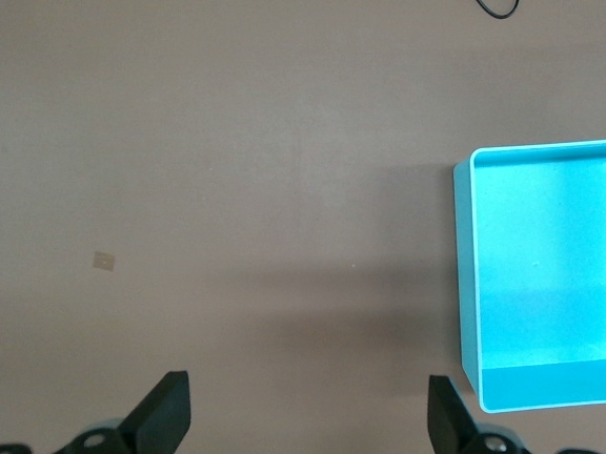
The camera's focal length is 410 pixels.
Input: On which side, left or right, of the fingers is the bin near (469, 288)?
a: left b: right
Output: b
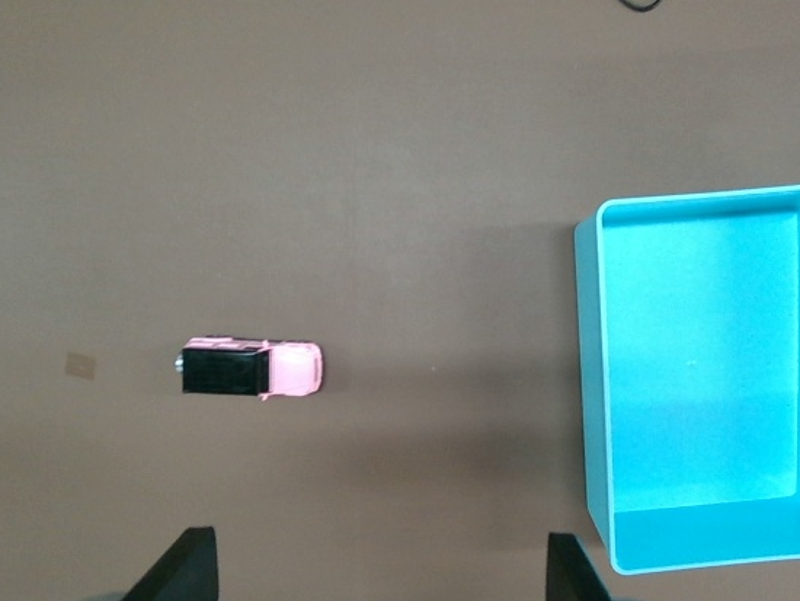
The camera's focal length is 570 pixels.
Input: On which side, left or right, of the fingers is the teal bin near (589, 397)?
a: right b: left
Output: a
